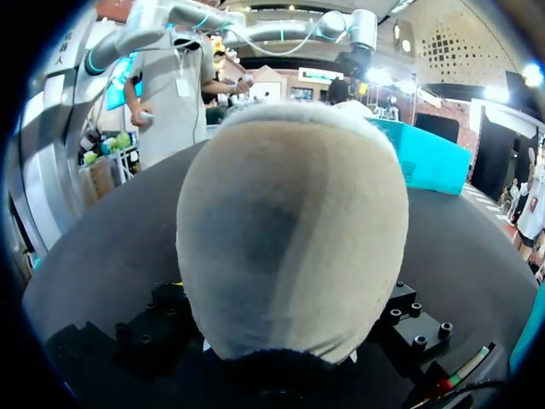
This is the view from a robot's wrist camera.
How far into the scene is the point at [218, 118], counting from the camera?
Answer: About 150.5 centimeters
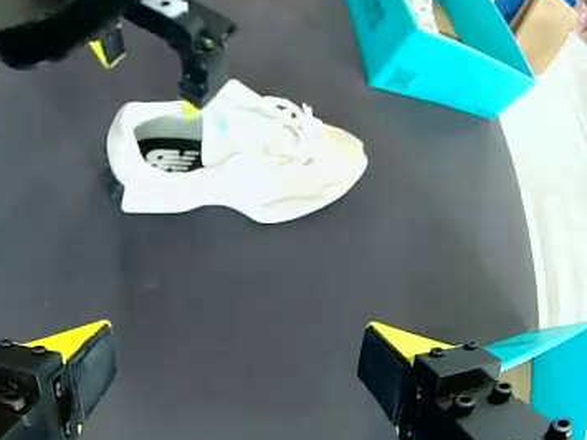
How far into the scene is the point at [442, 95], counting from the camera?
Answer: About 53.5 centimeters
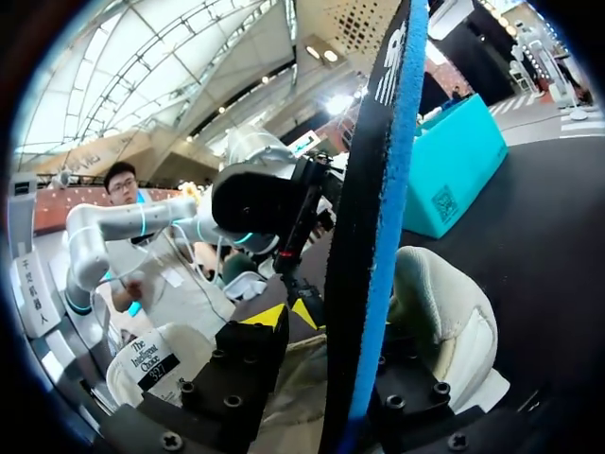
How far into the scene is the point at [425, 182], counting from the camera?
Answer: About 24.2 centimeters
